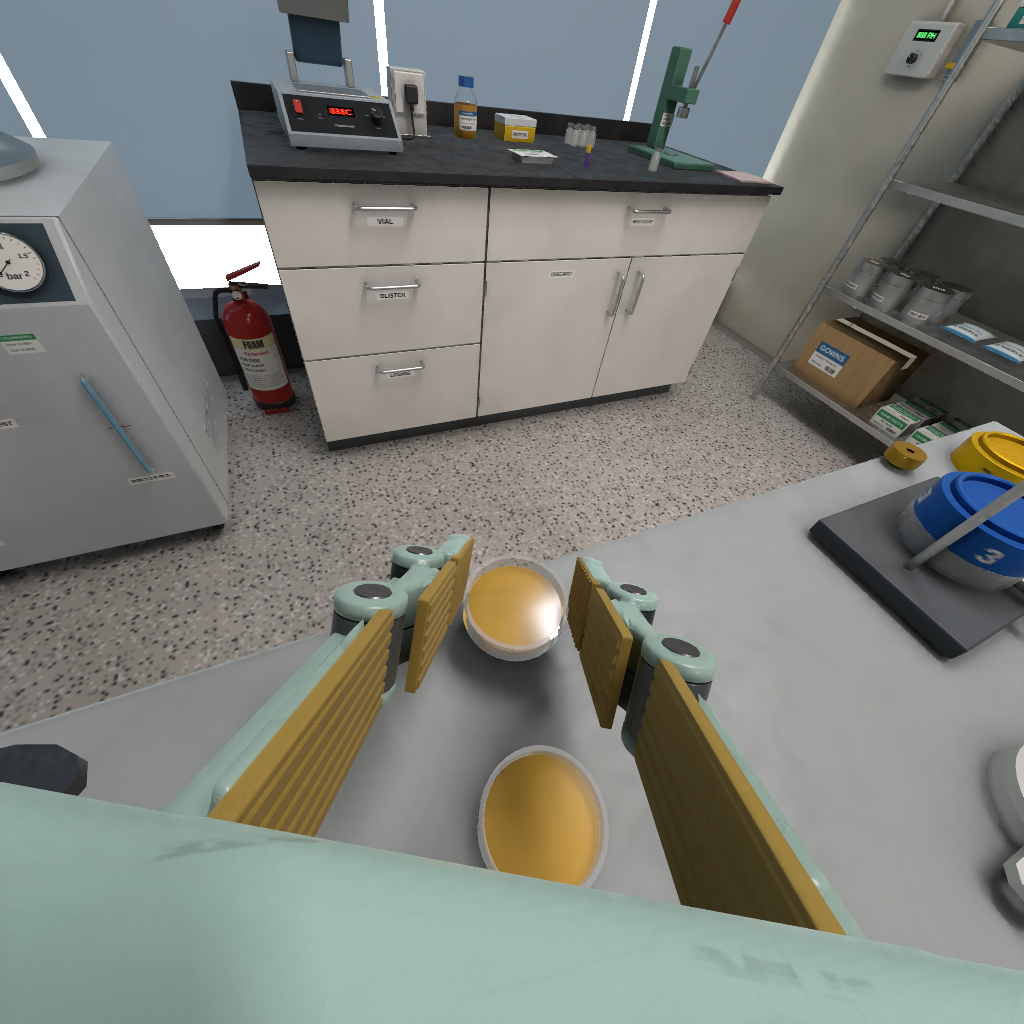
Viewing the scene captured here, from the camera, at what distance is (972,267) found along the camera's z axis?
163.0 centimetres

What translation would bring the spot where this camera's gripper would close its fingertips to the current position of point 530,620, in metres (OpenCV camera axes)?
(0.006, 0.019, 0.021)

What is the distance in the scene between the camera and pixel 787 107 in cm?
199.6

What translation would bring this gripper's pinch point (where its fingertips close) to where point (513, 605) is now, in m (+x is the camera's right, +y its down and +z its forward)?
(-0.003, 0.012, 0.026)

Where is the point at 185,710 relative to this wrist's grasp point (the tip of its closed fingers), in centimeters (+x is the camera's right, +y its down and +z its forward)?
(-16.0, 5.7, 0.3)

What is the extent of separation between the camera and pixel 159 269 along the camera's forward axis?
115.8 cm

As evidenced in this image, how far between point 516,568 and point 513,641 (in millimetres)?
44

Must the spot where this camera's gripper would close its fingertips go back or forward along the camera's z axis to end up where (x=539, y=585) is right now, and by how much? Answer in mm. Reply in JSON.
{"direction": "forward", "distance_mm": 36}

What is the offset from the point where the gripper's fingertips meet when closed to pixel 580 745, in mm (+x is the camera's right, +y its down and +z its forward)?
(31, 79, 12)

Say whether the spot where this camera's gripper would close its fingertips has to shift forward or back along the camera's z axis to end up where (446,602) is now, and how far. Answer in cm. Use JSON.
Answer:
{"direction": "back", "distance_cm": 3.8}

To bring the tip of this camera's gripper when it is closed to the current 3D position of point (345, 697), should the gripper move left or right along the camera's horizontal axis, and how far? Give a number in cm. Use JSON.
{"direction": "left", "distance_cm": 3.8}

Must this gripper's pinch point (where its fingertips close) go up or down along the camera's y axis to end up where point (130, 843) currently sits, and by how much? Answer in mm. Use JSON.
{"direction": "up", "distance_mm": 18}

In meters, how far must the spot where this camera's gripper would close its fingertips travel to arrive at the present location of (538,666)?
0.062

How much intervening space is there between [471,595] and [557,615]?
0.047 metres

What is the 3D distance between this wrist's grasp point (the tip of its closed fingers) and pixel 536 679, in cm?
6.3

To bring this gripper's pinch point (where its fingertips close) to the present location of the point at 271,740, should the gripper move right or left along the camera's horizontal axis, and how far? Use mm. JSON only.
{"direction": "left", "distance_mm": 41}

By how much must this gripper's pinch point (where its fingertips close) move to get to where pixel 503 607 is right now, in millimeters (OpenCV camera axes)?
(-8, 13, 24)

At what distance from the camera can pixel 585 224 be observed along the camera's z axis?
1.251 metres

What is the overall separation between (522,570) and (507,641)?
4.3 centimetres

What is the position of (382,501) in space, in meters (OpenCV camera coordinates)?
(-0.438, -0.036, 1.414)
